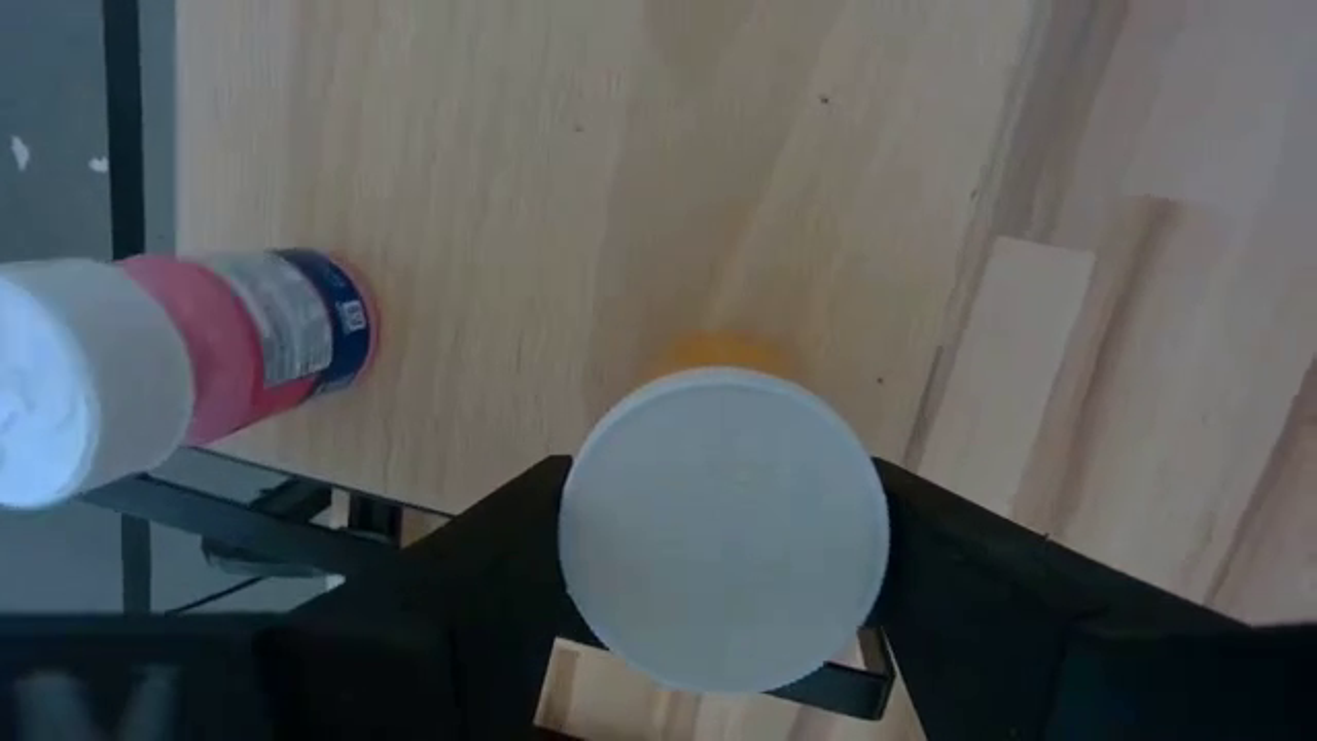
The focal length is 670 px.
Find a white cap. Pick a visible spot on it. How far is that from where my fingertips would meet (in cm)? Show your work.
Where the fingertips would meet: pixel (724, 493), depth: about 11.0 cm
White cap: pixel (93, 353), depth: about 9.9 cm
Forward = object depth - fingertip depth = 9.9 - 11.0 = -1.1 cm
Right of the fingertips: about -9.5 cm
Down from the fingertips: about -2.3 cm
Total distance = sqrt(forward^2 + right^2 + down^2) = sqrt((-1.1)^2 + (-9.5)^2 + (-2.3)^2) = 9.8 cm
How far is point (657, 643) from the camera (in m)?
0.091
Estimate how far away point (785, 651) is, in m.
0.090
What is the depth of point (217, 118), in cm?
16.6
